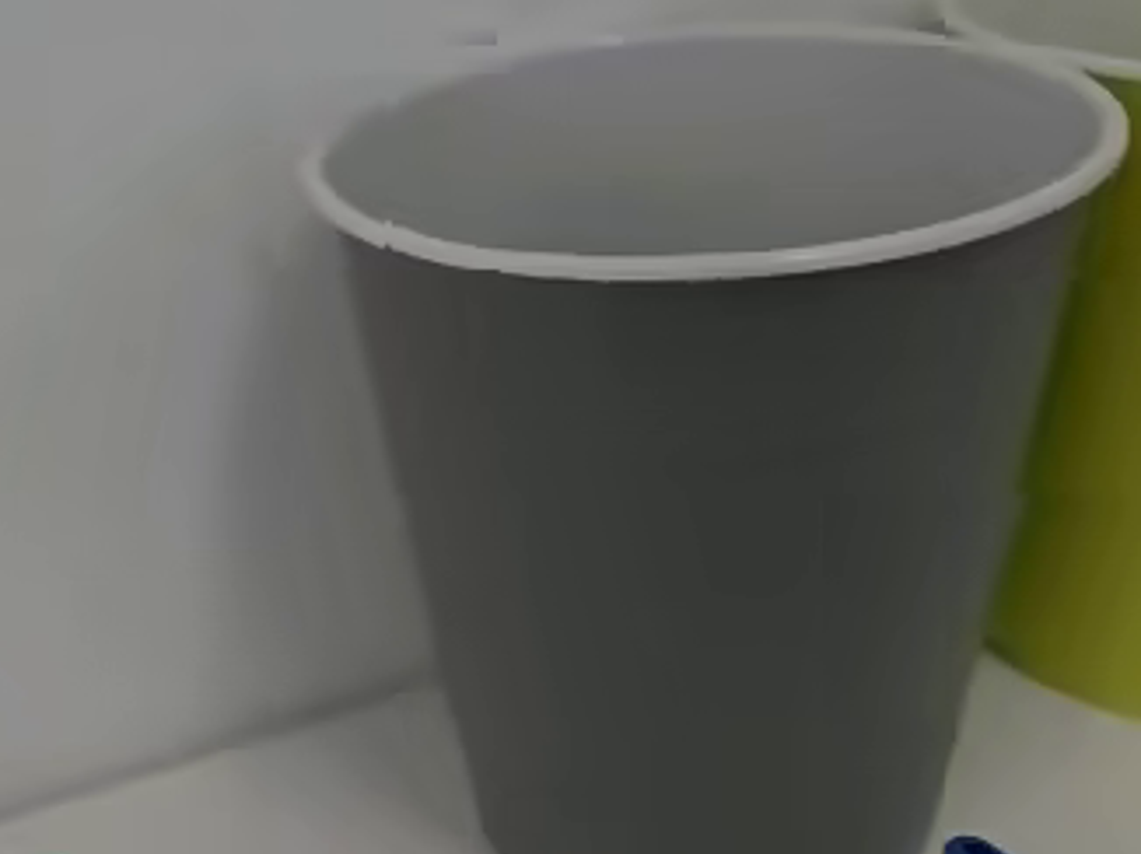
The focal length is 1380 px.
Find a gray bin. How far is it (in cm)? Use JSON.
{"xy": [715, 495], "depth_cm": 31.5}
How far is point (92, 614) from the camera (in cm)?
47.5
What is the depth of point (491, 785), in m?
0.429
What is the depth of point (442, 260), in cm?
30.6
